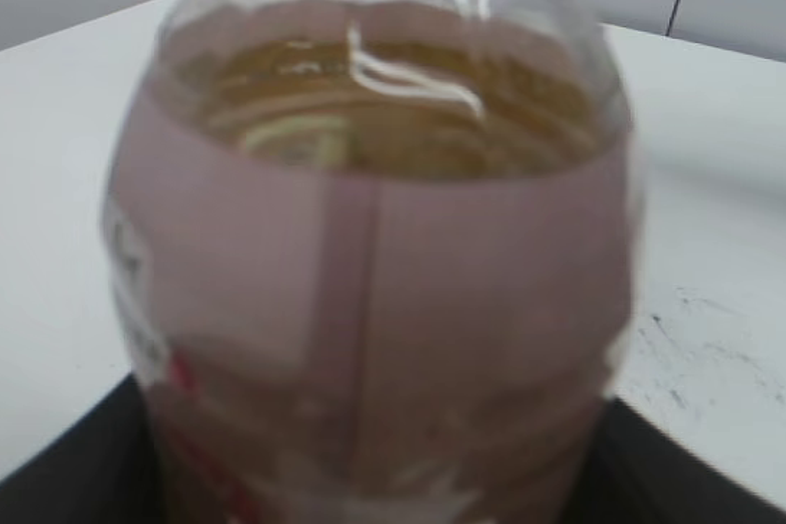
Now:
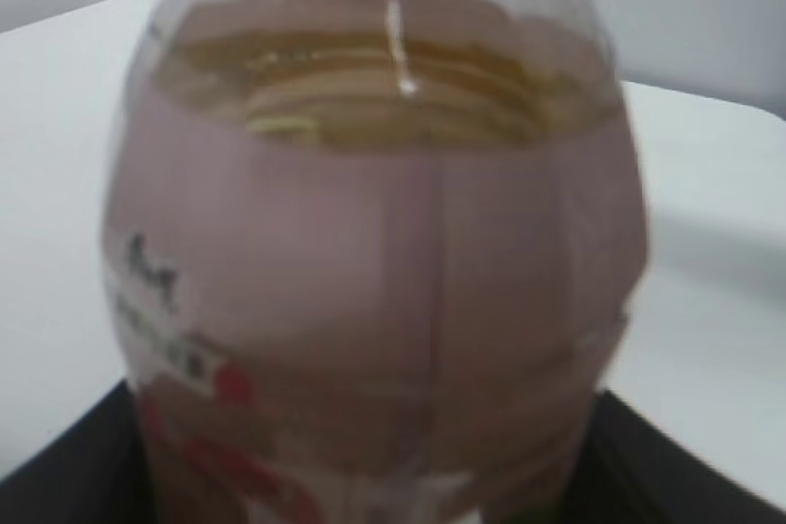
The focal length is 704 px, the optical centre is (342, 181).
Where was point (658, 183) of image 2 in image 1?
out of view
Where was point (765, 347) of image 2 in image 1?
out of view
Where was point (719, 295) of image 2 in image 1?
out of view
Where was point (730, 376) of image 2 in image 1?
out of view
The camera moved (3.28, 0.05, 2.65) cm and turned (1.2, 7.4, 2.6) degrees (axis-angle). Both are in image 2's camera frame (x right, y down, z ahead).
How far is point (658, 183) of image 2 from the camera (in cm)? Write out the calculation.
In image 1: out of view, so can't triangulate
Depth ≈ 35.8 cm
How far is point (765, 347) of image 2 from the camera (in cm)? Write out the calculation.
In image 1: out of view, so can't triangulate
Depth ≈ 25.8 cm
